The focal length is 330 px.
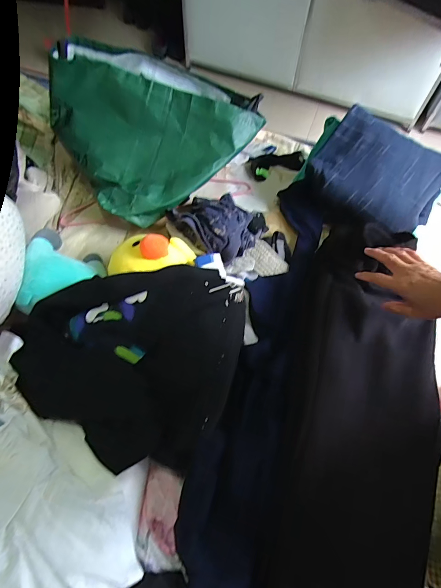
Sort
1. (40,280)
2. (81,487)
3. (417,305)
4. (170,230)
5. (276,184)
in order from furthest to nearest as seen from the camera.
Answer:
1. (276,184)
2. (170,230)
3. (40,280)
4. (417,305)
5. (81,487)

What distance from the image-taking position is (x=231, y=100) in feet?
2.290

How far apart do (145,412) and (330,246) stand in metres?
0.463

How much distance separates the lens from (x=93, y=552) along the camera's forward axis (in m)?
0.409

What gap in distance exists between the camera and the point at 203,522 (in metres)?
0.438

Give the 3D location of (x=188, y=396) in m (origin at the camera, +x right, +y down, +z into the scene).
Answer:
(-0.047, 0.150, 0.485)

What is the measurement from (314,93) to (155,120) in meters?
1.239

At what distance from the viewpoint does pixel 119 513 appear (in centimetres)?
42.3

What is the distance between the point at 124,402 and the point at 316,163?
57.0 centimetres

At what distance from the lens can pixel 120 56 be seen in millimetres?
652

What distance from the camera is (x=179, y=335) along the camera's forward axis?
484mm

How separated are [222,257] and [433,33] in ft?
4.001

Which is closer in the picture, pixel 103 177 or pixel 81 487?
pixel 81 487

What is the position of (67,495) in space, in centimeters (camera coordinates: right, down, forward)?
(-19.0, 25.1, 41.3)

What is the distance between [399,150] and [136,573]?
0.818 metres

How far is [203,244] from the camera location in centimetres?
64.2

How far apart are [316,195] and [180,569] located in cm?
67.2

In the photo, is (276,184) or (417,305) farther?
(276,184)

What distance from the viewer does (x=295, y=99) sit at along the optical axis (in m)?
1.650

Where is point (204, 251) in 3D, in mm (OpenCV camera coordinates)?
(-31, -82, 649)

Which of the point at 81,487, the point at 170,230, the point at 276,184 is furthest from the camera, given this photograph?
the point at 276,184

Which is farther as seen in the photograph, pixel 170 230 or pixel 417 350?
pixel 170 230

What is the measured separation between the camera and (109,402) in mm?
471
